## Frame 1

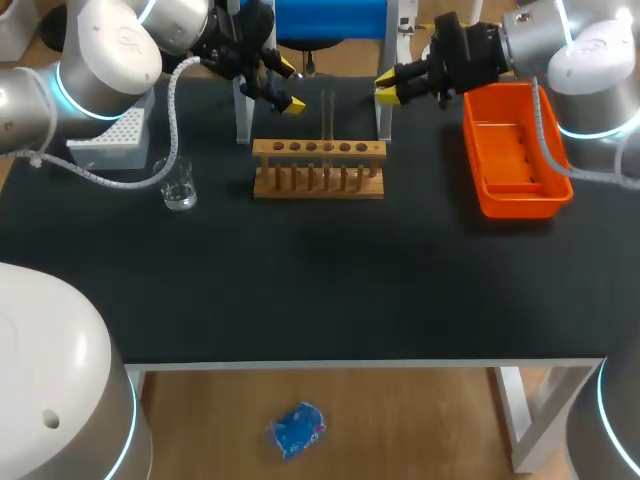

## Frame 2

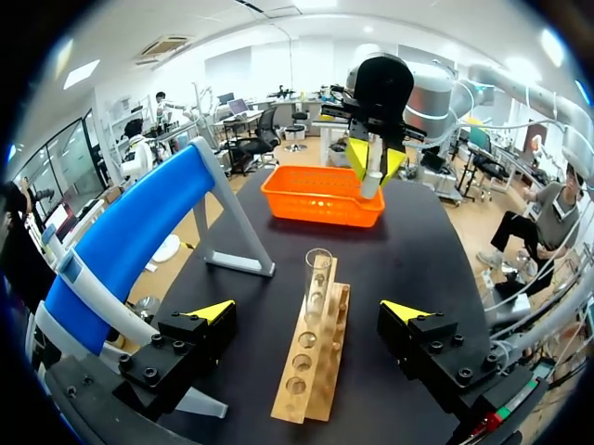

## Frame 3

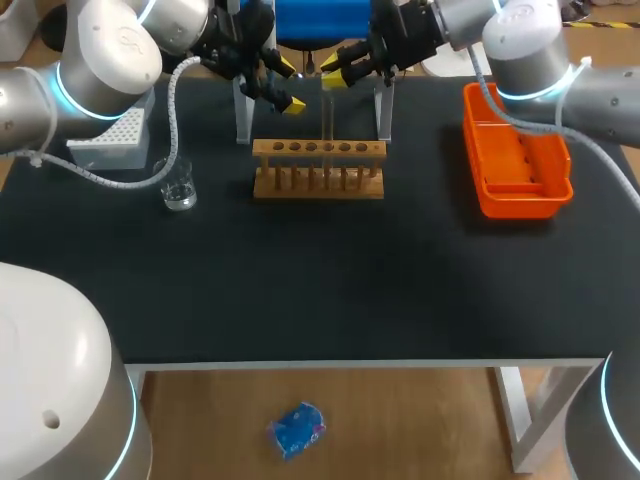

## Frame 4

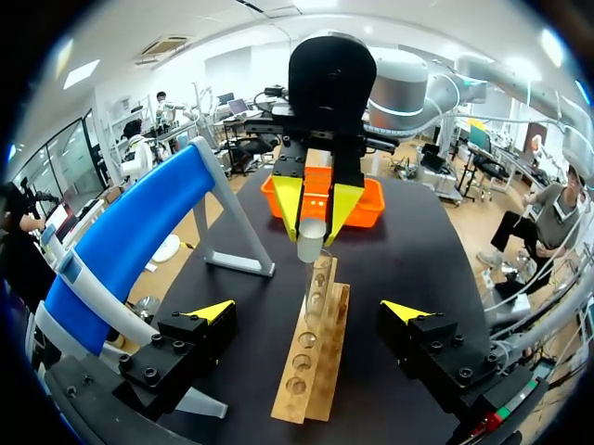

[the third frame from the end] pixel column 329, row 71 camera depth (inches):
140
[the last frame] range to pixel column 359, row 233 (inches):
18
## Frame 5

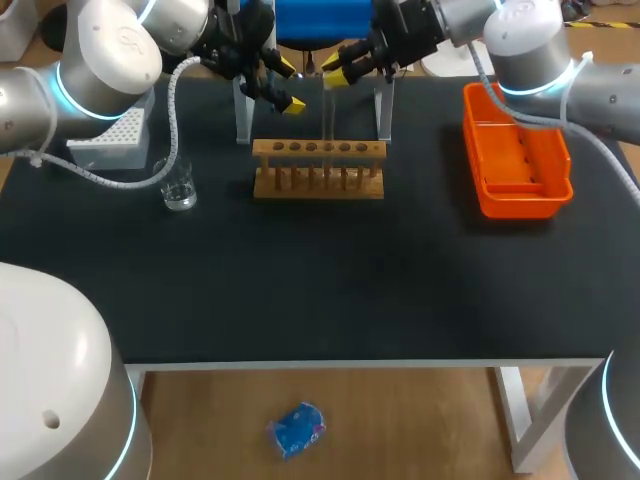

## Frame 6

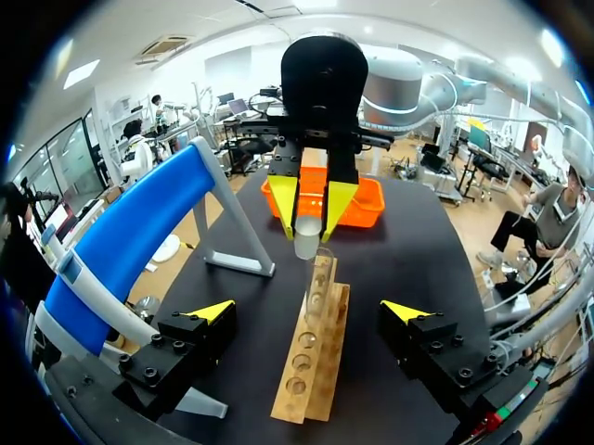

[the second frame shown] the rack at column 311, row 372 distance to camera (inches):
7
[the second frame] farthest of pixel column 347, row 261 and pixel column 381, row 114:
pixel column 347, row 261
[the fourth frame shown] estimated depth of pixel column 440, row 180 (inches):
69
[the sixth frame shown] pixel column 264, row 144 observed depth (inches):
82
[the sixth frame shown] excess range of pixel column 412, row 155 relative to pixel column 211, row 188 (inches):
107
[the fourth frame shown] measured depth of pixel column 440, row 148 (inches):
74
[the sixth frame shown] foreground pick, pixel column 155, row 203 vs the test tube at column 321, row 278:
pixel column 155, row 203
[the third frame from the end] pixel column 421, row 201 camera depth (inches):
22
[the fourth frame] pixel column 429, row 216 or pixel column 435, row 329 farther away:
pixel column 429, row 216
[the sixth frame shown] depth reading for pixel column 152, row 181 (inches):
6
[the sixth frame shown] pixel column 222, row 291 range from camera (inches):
14
